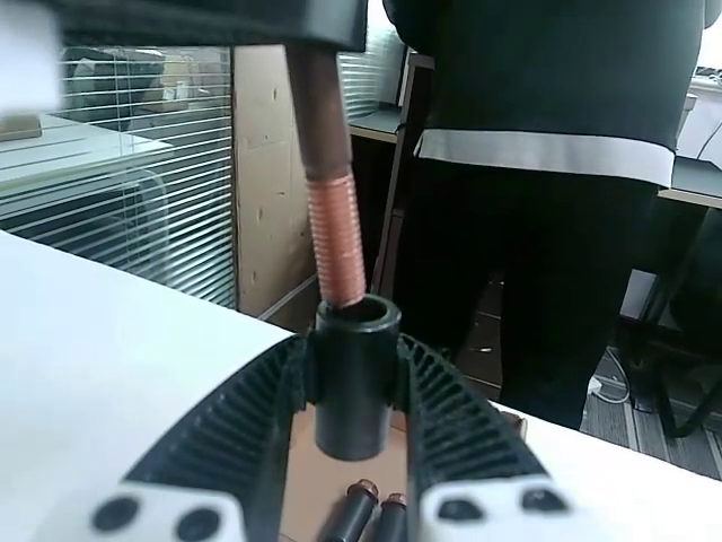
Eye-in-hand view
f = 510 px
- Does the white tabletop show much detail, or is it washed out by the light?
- It is washed out, looking almost uniformly bright white with very little detail.
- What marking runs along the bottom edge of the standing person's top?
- A plain white band runs along the bottom edge of the dark top.
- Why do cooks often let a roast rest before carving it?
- Resting helps the meat hold on to its juices, so less runs out when it is sliced.
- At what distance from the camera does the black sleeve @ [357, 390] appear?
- 13.0 centimetres
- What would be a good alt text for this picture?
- A gripper holds a dark hollow cylinder over a white table while a copper-coloured threaded rod is lined up with its opening.
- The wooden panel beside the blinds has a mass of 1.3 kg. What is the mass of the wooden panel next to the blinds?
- The wooden panel has a mass of 1.3 kg.
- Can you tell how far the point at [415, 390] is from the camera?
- 11.4 centimetres
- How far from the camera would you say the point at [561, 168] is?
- 67.8 centimetres
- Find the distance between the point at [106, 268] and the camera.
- 55.7 centimetres
